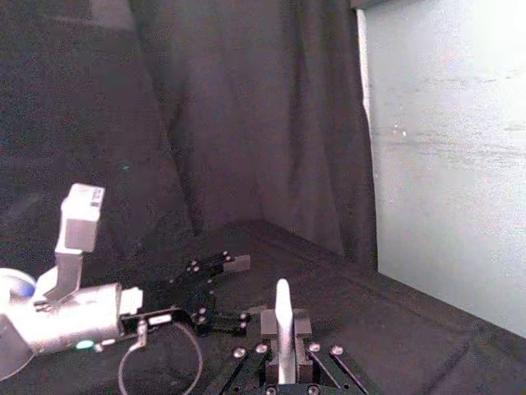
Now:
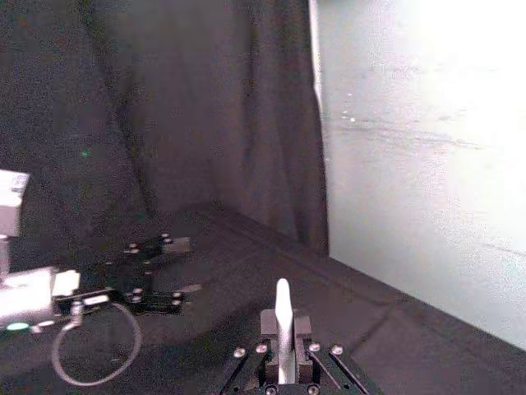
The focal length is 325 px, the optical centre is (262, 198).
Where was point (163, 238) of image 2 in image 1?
[224, 255]
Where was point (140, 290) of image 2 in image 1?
[206, 310]
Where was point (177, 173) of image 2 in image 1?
[222, 189]
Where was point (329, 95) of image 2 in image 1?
[378, 109]
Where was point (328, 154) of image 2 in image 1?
[377, 170]
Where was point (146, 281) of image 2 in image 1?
[211, 301]
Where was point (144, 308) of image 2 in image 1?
[210, 329]
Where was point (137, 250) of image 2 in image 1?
[198, 268]
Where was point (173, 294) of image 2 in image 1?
[240, 315]
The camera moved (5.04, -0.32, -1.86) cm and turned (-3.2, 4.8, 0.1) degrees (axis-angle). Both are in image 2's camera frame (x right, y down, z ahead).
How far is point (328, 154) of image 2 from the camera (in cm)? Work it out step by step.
In image 1: (377, 170)
Lens distortion: small
With the camera's turn undone = (377, 170) rotated by (3.2, -4.8, -0.1) degrees = (348, 152)
Disparity in x = 348 - 328 = 20 px
Pixels from centre = 348 - 262 = 86 px
Depth = (focal length × move right - pixels from centre × move ahead) / disparity = (325 × 5.04 - 86 × (-1.86)) / 20 = (1638 - (-159.96)) / 20 = 1797.96 / 20 = 89.9 cm
